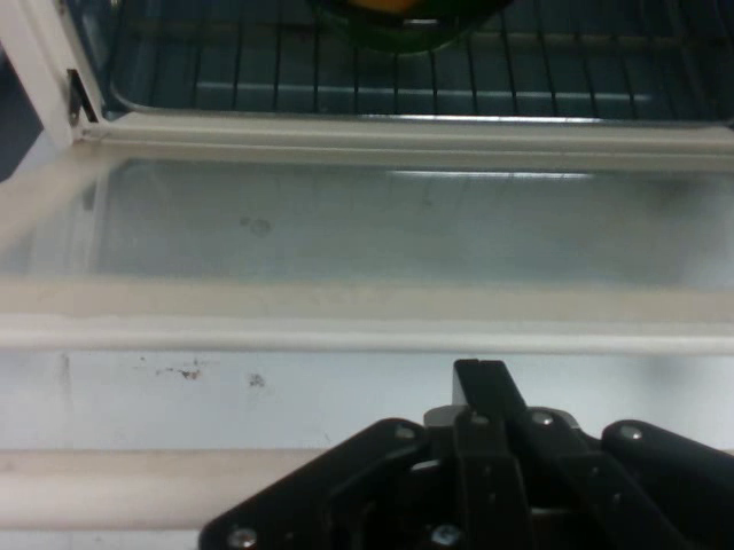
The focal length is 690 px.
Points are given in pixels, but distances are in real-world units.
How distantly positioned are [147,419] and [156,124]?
16.2 centimetres

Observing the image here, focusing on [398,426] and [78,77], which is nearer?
[398,426]

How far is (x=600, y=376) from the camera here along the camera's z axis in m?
0.357

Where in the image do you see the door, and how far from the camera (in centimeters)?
(367, 222), 39.7 centimeters

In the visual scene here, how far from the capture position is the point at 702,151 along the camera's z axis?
409 millimetres

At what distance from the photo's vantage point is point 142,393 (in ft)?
1.118

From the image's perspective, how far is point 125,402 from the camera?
1.109 ft

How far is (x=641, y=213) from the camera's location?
0.411 metres

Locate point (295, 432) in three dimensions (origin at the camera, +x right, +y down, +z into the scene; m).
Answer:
(-0.035, 0.076, 0.334)

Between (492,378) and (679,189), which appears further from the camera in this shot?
(679,189)

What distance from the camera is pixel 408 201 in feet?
1.332

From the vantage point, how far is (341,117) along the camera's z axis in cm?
38.9

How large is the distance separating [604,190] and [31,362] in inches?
12.99

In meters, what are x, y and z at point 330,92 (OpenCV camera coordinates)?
(-0.023, -0.114, 0.435)

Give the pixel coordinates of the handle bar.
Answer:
[149, 489]

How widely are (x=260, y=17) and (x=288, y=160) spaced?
4.78 inches

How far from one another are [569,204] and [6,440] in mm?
322

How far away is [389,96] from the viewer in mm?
436
